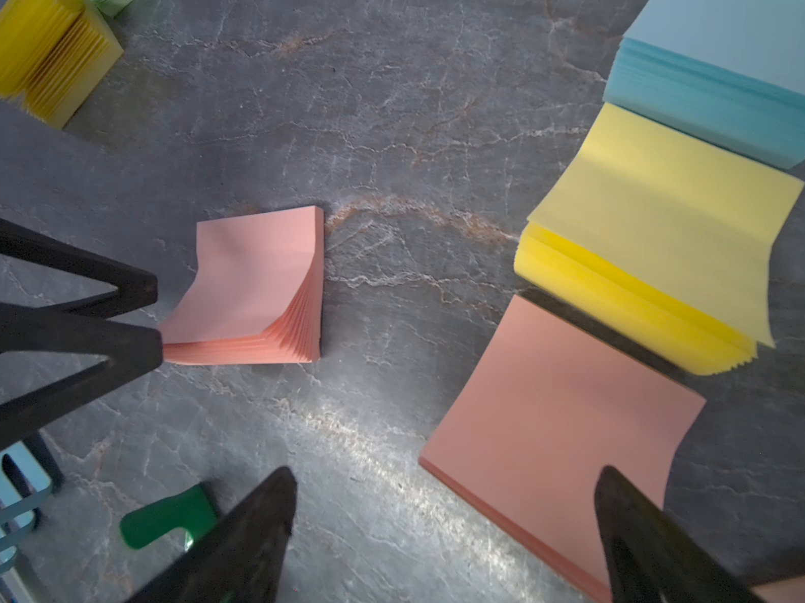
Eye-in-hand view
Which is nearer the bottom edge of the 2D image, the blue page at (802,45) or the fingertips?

The fingertips are closer to the bottom edge than the blue page at (802,45).

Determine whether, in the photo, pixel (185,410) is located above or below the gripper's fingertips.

Pixel (185,410) appears above the gripper's fingertips in the photo.

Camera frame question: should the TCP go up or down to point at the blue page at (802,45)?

Judging by the wrist camera, the tool tip reaches alignment with the blue page at (802,45) by moving up.

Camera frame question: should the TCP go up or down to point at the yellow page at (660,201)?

Judging by the wrist camera, the tool tip reaches alignment with the yellow page at (660,201) by moving up.

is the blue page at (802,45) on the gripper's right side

Yes

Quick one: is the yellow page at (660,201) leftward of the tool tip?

No

